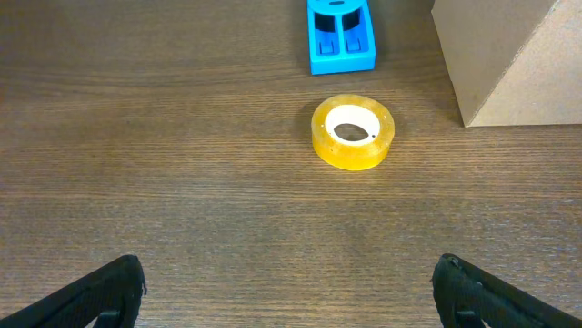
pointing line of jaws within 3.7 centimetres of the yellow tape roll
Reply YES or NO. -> NO
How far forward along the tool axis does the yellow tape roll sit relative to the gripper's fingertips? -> 13.7 centimetres
